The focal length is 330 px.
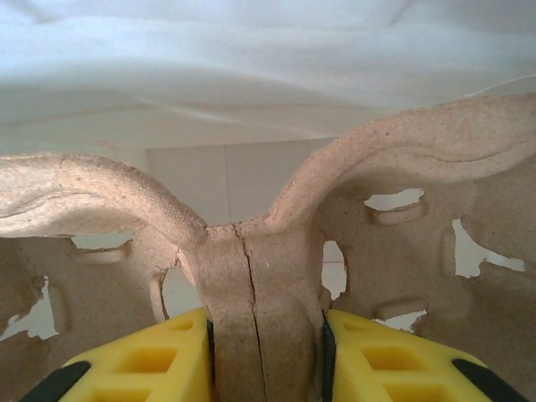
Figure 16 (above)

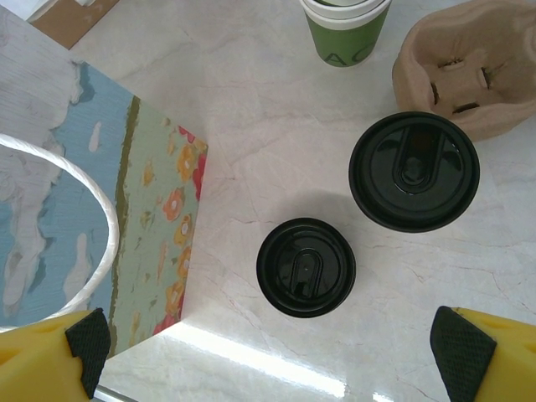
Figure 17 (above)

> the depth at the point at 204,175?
39.1cm
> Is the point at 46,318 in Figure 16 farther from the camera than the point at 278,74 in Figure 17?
no
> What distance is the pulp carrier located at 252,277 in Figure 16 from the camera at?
7.5cm
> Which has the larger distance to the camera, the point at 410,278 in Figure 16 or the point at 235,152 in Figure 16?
the point at 235,152 in Figure 16
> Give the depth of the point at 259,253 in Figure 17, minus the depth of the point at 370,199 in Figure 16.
20.7cm
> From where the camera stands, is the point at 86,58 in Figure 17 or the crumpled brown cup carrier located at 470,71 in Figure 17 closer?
the crumpled brown cup carrier located at 470,71 in Figure 17
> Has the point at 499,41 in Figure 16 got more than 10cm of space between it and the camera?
yes
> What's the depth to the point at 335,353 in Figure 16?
6.8cm
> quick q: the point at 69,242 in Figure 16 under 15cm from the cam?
yes
